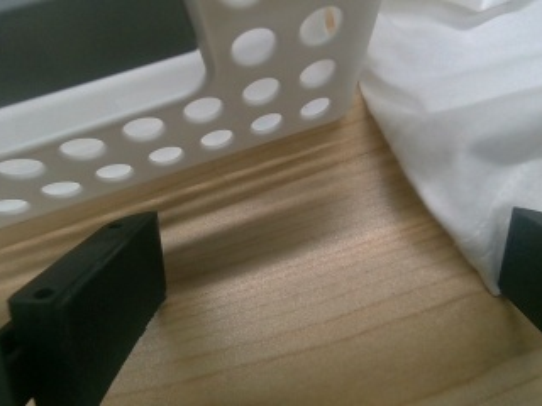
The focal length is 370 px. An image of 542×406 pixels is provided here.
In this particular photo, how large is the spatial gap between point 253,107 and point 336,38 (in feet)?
0.09

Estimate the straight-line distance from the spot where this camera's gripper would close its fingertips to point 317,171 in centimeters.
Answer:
1.7

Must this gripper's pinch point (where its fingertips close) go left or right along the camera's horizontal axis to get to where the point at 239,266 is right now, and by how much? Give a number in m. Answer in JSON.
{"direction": "left", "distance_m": 0.025}

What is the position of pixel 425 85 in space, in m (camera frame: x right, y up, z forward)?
(0.043, 0.033, 0.100)

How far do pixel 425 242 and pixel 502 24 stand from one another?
0.227 ft

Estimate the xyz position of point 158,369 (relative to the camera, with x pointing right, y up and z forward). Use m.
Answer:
(-0.029, -0.044, 0.098)

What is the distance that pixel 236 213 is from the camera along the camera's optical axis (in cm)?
11.1

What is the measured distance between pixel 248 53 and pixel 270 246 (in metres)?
0.05

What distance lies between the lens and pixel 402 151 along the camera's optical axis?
9.7cm

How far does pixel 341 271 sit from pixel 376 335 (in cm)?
1.9

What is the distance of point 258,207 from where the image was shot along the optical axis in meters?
0.11

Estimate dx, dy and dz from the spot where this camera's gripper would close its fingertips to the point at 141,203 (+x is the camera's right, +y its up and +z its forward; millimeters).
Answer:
(-56, 7, 2)

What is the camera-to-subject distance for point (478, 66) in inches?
3.96

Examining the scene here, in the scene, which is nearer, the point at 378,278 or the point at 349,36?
the point at 349,36

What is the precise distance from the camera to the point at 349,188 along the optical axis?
0.363ft

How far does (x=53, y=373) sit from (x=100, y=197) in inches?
2.68

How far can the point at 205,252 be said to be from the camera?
10.8 centimetres

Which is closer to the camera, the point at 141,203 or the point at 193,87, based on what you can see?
the point at 193,87

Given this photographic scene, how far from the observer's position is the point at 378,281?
0.10 metres

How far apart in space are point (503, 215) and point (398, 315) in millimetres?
37

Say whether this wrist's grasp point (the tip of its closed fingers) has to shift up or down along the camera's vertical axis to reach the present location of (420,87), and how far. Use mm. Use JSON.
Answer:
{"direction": "up", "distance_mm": 40}

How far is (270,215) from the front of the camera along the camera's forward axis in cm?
11.0

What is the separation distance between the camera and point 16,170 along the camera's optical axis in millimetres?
86

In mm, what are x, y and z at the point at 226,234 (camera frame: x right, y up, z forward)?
(-13, -9, 109)

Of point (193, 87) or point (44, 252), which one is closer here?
point (193, 87)
